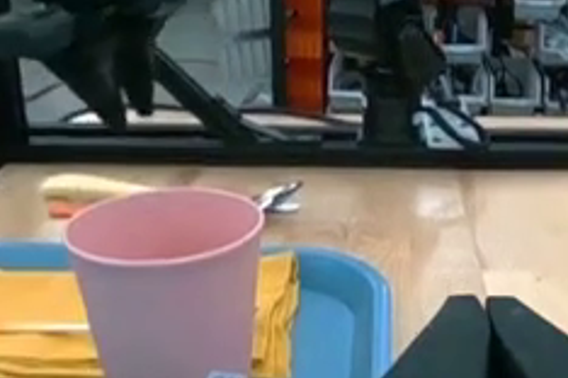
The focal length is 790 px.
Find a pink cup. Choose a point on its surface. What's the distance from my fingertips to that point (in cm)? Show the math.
Where the fingertips would meet: at (477, 326), depth: about 10.9 cm
Pink cup: at (151, 299), depth: about 29.2 cm
Ahead = object depth - fingertip depth = 29.2 - 10.9 = 18.3 cm
Right of the fingertips: about -10.4 cm
Down from the fingertips: about 2.1 cm
Total distance = sqrt(ahead^2 + right^2 + down^2) = sqrt(18.3^2 + (-10.4)^2 + 2.1^2) = 21.2 cm
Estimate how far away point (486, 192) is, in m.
0.645
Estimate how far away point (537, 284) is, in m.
0.499
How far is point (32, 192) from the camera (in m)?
0.620
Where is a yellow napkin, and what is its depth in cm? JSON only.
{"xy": [27, 362], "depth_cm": 38.3}
